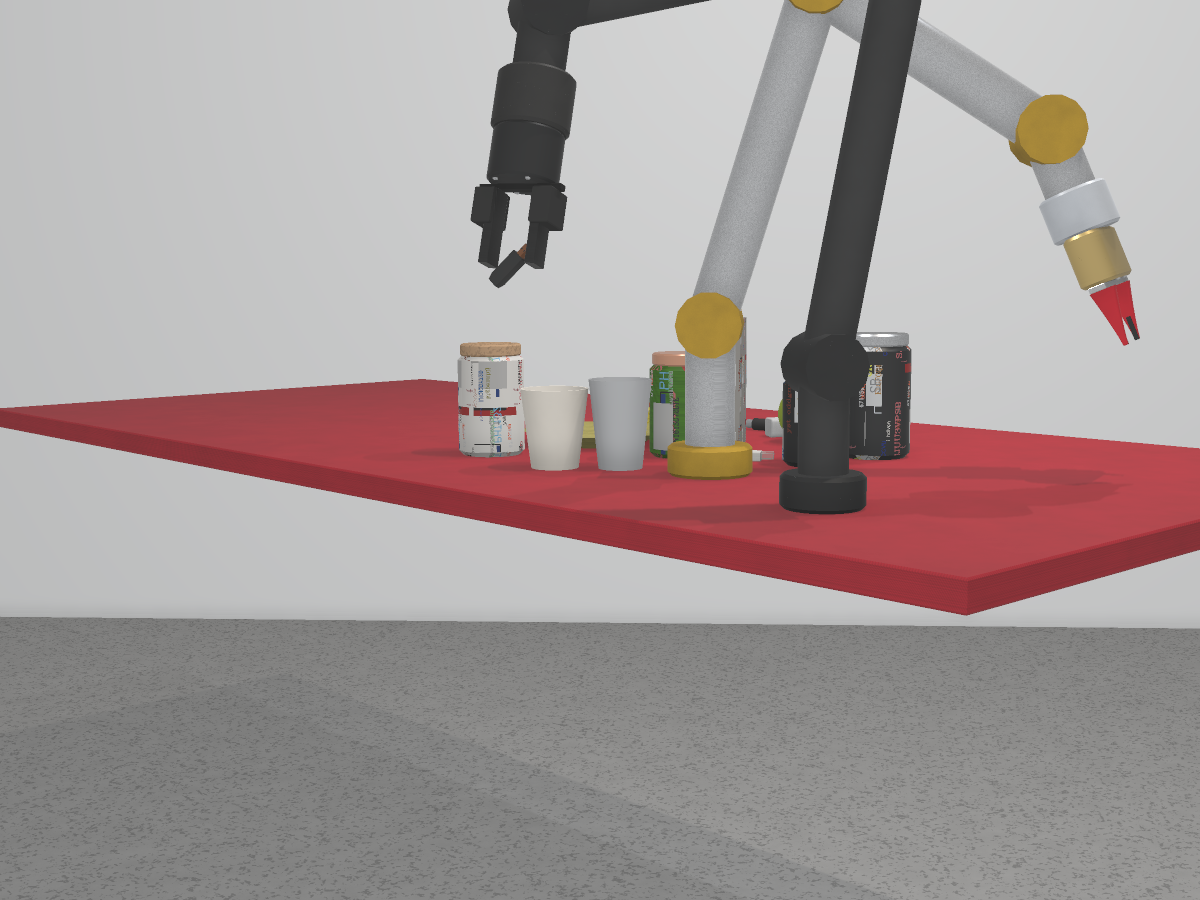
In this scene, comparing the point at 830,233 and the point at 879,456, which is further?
the point at 879,456

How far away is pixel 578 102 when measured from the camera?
14.006 ft

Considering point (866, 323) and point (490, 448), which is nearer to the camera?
point (490, 448)

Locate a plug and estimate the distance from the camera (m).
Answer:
(508, 267), 1.393 m

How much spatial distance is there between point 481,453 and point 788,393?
39.2 cm

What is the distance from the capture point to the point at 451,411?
8.148 feet

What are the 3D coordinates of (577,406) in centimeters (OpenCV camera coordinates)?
(-2.6, -5.1, 176.9)

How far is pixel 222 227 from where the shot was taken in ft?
14.36

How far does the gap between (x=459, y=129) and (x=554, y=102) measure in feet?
9.82

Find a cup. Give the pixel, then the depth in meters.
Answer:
(554, 425), 1.763 meters

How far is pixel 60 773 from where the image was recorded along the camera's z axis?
315.9 cm

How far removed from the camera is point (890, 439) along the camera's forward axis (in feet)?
6.05

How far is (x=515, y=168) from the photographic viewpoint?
4.514 feet

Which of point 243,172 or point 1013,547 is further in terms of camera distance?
point 243,172

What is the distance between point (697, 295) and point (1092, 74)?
2919 mm

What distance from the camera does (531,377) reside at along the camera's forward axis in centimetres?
437.4

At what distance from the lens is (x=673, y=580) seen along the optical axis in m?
4.42

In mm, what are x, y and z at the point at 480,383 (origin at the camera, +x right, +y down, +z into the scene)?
(-148, -83, 1883)

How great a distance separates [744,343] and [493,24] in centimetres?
253.3
